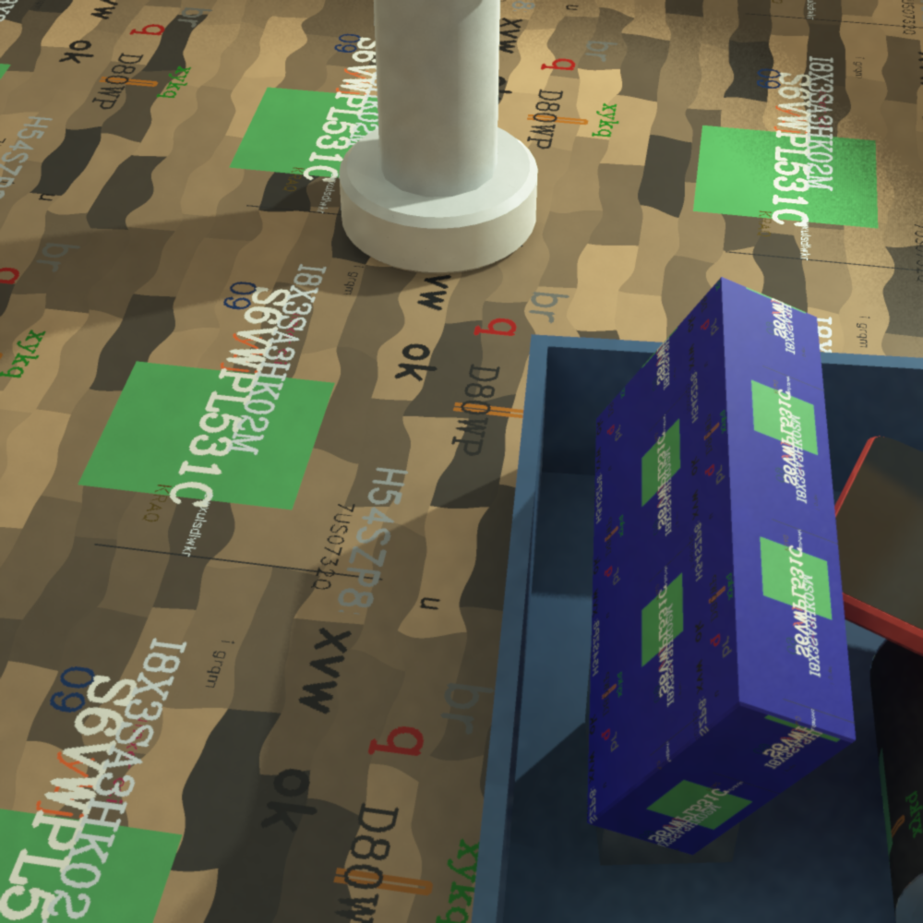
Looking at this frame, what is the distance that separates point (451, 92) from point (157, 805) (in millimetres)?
372

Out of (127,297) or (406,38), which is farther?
(127,297)

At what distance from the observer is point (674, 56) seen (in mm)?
1015

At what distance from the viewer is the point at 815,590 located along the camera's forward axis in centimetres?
51.4

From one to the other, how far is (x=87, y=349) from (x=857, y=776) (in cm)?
41.6

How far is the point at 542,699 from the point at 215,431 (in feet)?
0.70

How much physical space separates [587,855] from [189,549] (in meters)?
0.22

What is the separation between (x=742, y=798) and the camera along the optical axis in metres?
0.52

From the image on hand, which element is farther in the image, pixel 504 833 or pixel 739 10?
pixel 739 10

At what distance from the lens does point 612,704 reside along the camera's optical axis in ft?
1.80

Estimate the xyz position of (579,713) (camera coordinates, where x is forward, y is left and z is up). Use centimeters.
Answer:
(64.6, -4.5, -9.7)

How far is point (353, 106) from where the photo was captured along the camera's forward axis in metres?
0.97

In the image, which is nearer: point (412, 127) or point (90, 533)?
point (90, 533)

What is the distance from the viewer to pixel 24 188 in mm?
912

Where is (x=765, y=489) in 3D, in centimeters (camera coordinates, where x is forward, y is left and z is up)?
(53.0, -9.6, -0.9)

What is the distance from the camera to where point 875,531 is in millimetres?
587

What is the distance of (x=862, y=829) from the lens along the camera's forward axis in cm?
60.8
